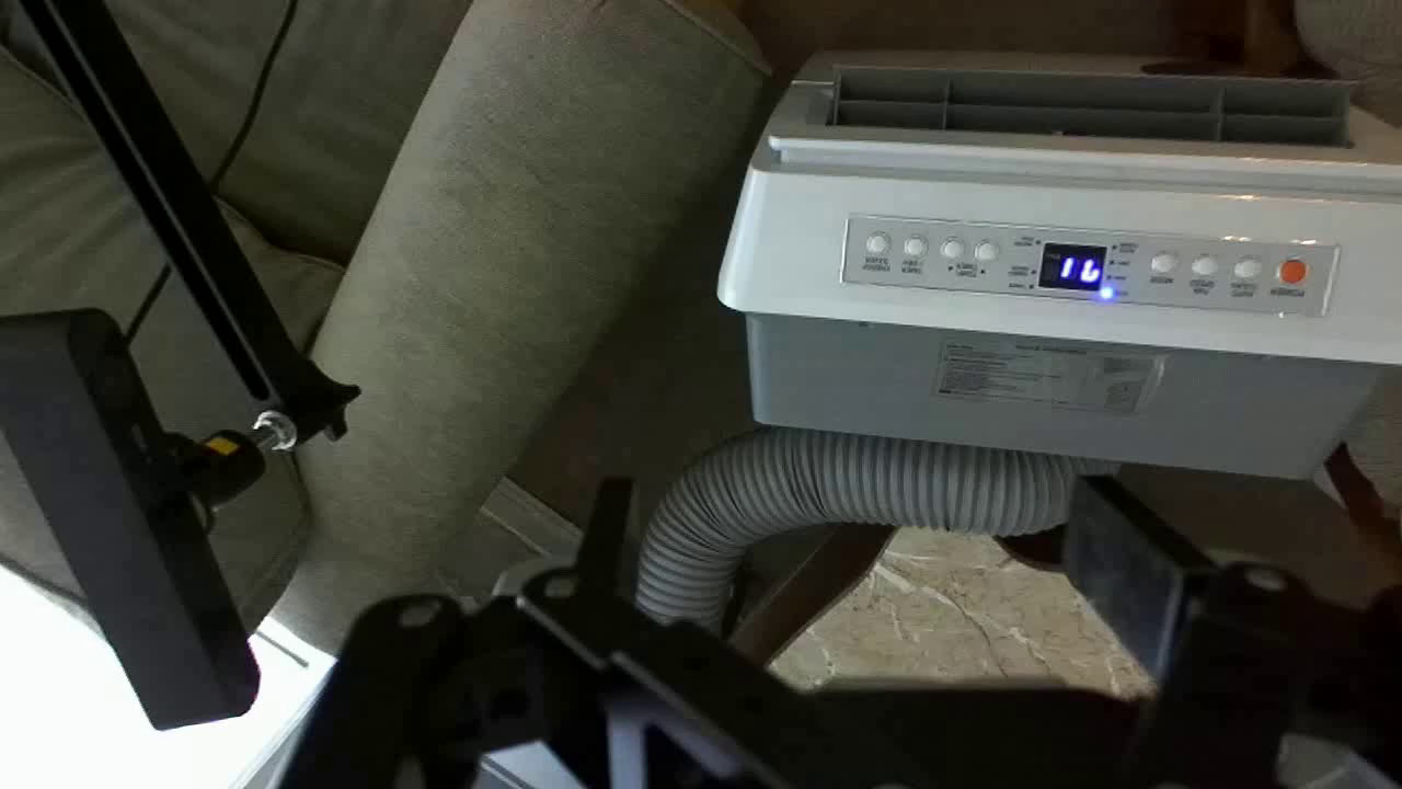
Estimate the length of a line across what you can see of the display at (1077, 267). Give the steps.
Actual size ≈ 4.1 cm
Opposite edges: (1042, 265), (1103, 269)
Apparent size = sqrt((1103 - 1042)^2 + (269 - 265)^2) = 61 px
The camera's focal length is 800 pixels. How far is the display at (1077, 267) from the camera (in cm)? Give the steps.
Depth = focal length * actual size / apparent size = 800 * 4.1 / 61 = 53.8 cm
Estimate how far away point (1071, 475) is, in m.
0.839
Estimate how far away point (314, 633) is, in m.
1.046
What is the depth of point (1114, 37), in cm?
115.4
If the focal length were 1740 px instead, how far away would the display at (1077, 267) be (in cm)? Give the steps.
Depth = focal length * actual size / apparent size = 1740 * 4.1 / 61 = 117.0 cm
